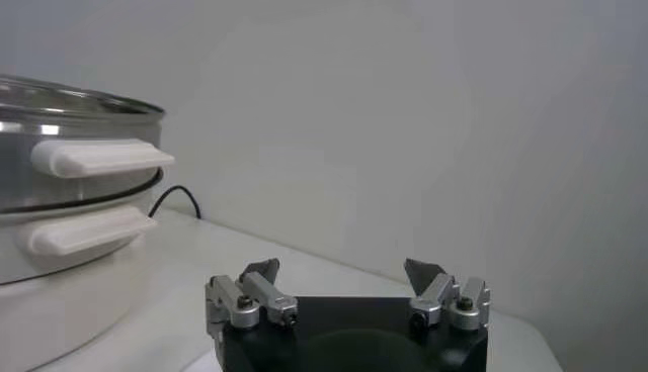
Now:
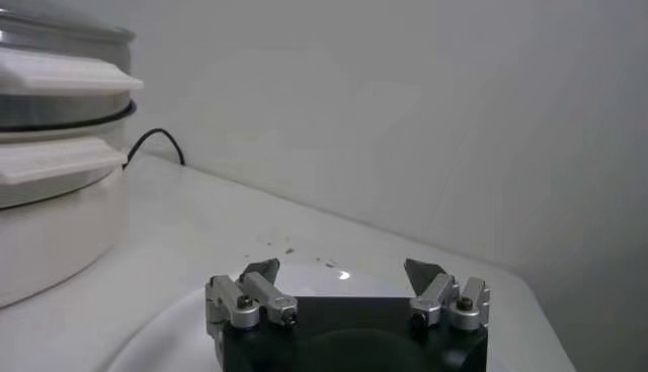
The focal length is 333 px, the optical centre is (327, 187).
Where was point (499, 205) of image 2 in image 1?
[505, 254]
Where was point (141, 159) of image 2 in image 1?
[160, 214]
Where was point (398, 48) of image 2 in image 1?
[399, 109]
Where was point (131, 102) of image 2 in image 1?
[159, 169]
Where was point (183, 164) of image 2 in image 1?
[199, 217]
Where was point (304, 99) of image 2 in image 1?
[313, 156]
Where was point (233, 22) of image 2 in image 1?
[248, 90]
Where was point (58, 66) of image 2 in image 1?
[107, 151]
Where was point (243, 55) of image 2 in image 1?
[257, 117]
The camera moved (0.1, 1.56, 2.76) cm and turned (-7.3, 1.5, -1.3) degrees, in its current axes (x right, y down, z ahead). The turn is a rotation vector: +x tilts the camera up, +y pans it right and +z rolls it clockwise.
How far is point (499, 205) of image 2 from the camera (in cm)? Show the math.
Same point in image 1: (505, 254)
Lens distortion: small
Corrected for the turn = (505, 254) rotated by (7.3, -1.5, 1.3) degrees = (490, 214)
Disparity in x = 490 - 499 = -9 px, too small to triangulate
Depth by eye ≈ 48.4 cm
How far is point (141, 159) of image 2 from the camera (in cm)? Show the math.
Same point in image 1: (160, 214)
Lens distortion: small
Corrected for the turn = (160, 214) rotated by (7.3, -1.5, 1.3) degrees = (149, 168)
Disparity in y = 168 - 159 = 9 px, too small to triangulate
Depth by eye ≈ 60.9 cm
